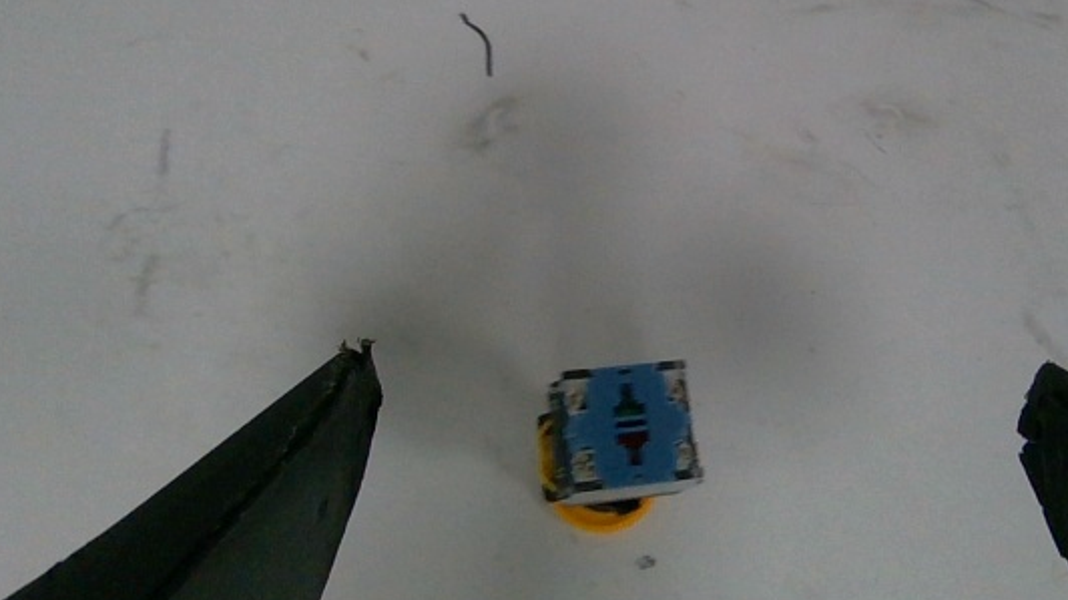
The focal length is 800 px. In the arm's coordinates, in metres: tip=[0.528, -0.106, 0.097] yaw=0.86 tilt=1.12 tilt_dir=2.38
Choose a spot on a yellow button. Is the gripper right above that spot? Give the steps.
Yellow button: pixel (625, 436)
Where the gripper would land: (567, 570)
Gap right in the picture ≈ 0.006 m
Gap up in the picture ≈ 0.019 m
Picture right, in the arm's axes = (cos(yaw), sin(yaw)) = (cos(0.86), sin(0.86)) = (0.652, 0.758)
Picture up, in the arm's axes = (-sin(yaw), cos(yaw)) = (-0.758, 0.652)
Move = gap right × picture right + gap up × picture up = 0.006 × (0.652, 0.758) + 0.019 × (-0.758, 0.652) = (-0.010, 0.017) m
Target = tip + move = (0.528, -0.106) + (-0.010, 0.017) = (0.518, -0.089) m
Length of the move = √((-0.010)² + 0.017²) = 0.01972 m
Lined up (within 0.02 m)? 0.01972 < 0.02, so yes
